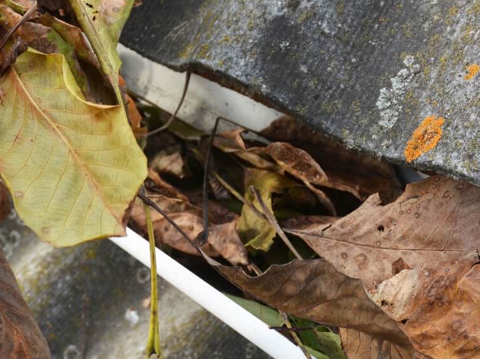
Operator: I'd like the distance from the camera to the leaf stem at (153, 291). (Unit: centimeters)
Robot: Estimated at 48.8 centimeters.
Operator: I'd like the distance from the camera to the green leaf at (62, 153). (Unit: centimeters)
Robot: Estimated at 45.8 centimeters.
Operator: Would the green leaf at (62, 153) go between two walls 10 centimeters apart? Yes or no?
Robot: Yes.
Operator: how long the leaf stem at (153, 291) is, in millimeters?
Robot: Around 89 millimeters long.
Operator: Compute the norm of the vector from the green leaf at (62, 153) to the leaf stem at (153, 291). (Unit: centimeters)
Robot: Roughly 9.8 centimeters in a straight line.
